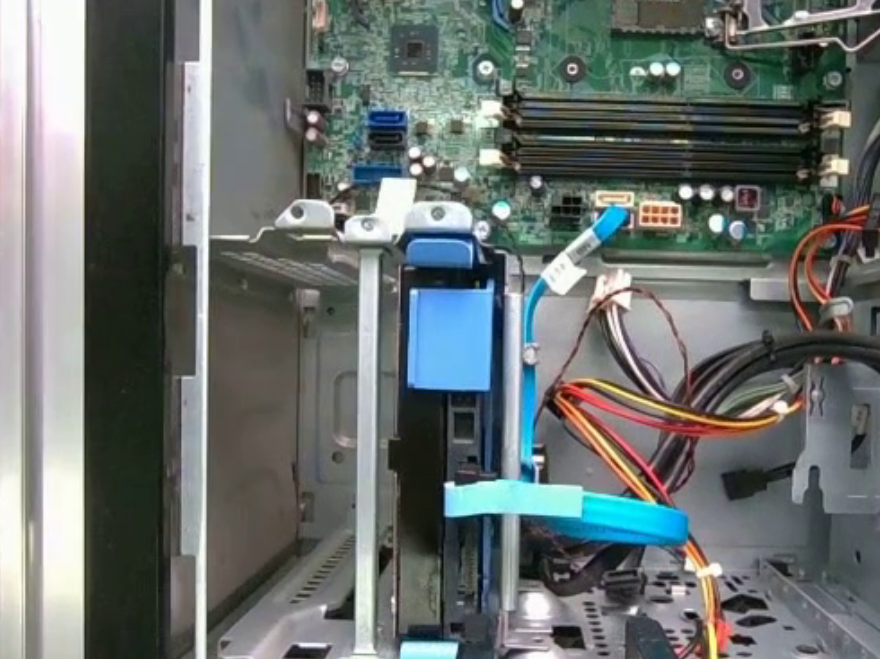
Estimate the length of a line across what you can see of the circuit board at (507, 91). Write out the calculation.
Real size ≈ 24.0 cm
Edges: (310, 89), (845, 97)
Size in pixels = √((845 - 310)² + (97 - 89)²) = 535 px
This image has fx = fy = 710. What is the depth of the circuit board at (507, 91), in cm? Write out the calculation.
Depth = focal length × real size / size in pixels = 710 × 24.0 / 535 = 31.9 cm
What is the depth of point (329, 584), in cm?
25.0
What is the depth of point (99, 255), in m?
0.166
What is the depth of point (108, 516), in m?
0.167
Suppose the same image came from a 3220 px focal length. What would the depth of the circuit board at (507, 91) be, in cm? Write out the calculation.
Depth = focal length × real size / size in pixels = 3220 × 24.0 / 535 = 144.4 cm
